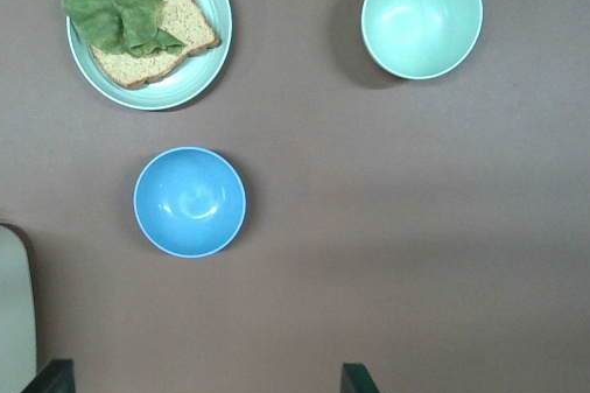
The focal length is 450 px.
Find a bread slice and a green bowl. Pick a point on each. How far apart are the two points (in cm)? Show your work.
Bread slice: at (182, 19), depth ≈ 53.7 cm
Green bowl: at (421, 20), depth ≈ 54.5 cm
Gap across the image ≈ 28.9 cm
Depth gap = 54.5 - 53.7 = 0.8 cm
Distance = sqrt(gap across the image^2 + depth gap^2) = sqrt(28.9^2 + 0.8^2) = 28.9 cm
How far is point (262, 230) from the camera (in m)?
0.60
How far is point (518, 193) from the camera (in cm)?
58.2
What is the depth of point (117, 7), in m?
0.53
